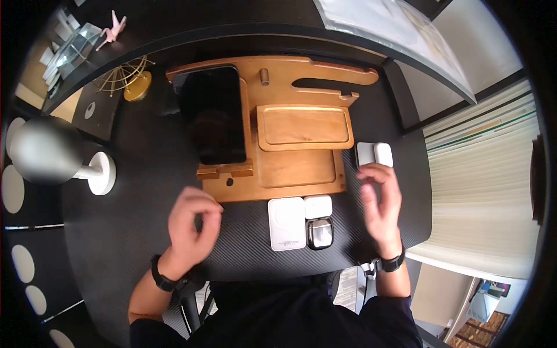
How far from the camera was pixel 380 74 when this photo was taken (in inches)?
14.66

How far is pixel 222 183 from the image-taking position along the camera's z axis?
314 mm

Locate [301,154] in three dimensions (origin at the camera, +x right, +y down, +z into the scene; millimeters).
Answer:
(53, -47, 329)

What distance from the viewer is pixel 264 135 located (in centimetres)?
26.9

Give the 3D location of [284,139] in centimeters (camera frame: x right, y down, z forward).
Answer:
(1.8, -6.3, 27.3)

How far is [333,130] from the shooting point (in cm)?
28.1

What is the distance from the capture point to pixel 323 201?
0.32 m

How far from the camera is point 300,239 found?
0.31 m

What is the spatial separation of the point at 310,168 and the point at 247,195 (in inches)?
4.99

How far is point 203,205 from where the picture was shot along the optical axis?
203 millimetres

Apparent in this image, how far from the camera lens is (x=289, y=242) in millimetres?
310

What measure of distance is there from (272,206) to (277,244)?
0.231ft

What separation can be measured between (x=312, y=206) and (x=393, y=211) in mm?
146

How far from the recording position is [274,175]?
1.057ft

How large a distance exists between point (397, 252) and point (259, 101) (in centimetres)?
36.4

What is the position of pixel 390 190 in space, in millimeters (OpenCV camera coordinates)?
(169, 15, 219)

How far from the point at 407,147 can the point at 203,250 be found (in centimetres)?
51.2
